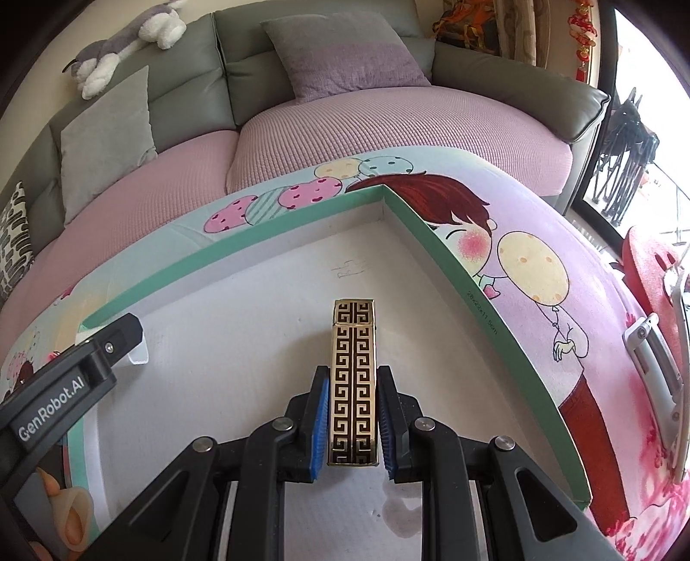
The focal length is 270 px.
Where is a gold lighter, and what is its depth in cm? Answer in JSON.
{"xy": [353, 379], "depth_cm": 10.8}
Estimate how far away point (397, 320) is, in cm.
14.8
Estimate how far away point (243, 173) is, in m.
0.352
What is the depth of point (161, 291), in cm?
16.6
